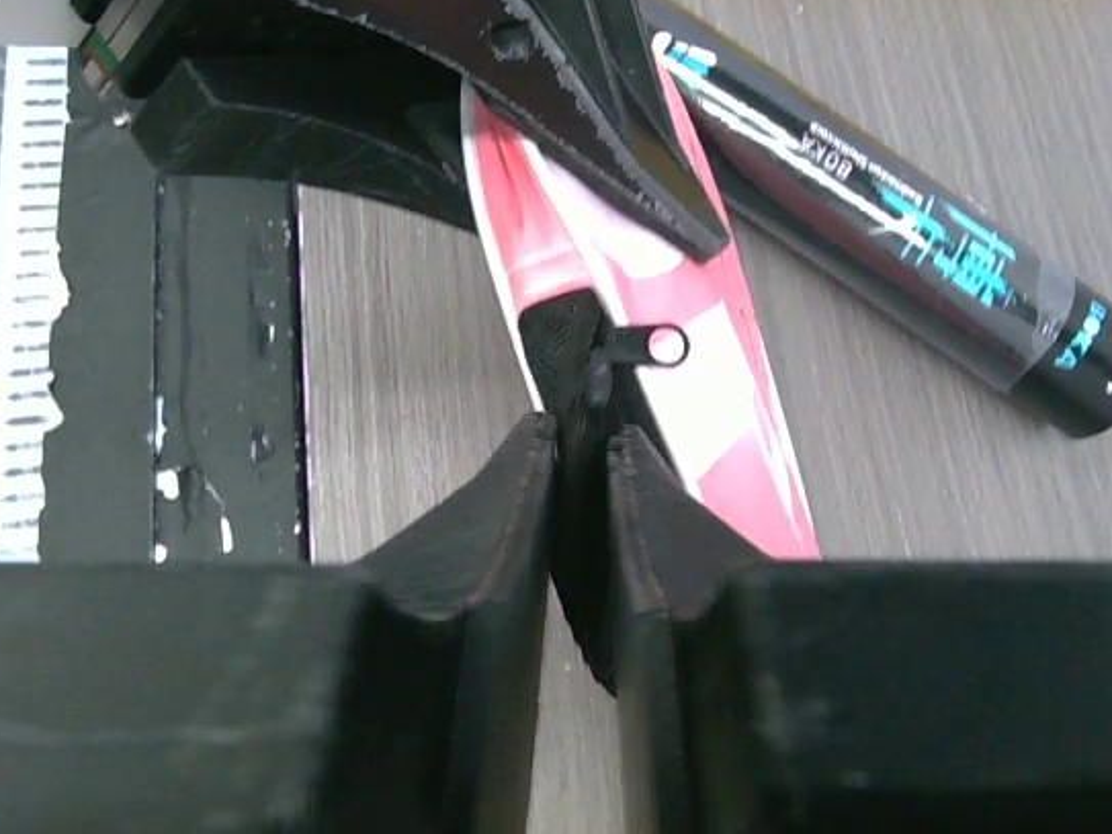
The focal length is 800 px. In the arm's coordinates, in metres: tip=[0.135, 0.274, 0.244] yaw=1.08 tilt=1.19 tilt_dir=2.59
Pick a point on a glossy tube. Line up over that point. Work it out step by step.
Glossy tube: at (797, 169)
Going straight down, the gripper lands at: (578, 438)
Gap right in the image ≈ 0.128 m
Gap up in the image ≈ 0.165 m
Image right, in the arm's axes = (cos(yaw), sin(yaw)) = (cos(1.08), sin(1.08)) = (0.471, 0.882)
Image up, in the arm's axes = (-sin(yaw), cos(yaw)) = (-0.882, 0.471)
Move = gap right × image right + gap up × image up = 0.128 × (0.471, 0.882) + 0.165 × (-0.882, 0.471) = (-0.085, 0.191) m
Goal = tip + move = (0.135, 0.274) + (-0.085, 0.191) = (0.050, 0.465) m
Length of the move = √((-0.085)² + 0.191²) = 0.209 m
Lined up before the move (within 0.02 m)? 0.209 ≥ 0.02, so no
